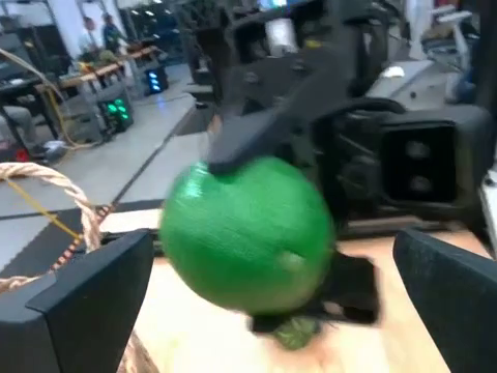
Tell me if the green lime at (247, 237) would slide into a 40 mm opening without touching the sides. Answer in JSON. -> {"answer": false}
